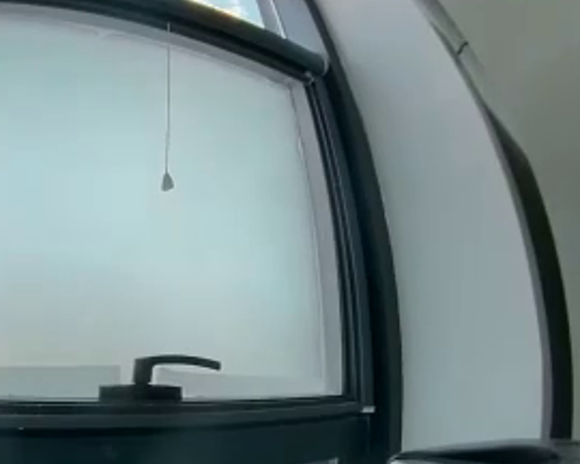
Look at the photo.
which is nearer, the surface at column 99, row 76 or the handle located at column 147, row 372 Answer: the handle located at column 147, row 372
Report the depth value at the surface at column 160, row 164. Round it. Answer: approx. 0.57 m
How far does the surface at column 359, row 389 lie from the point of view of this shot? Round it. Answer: approx. 0.57 m
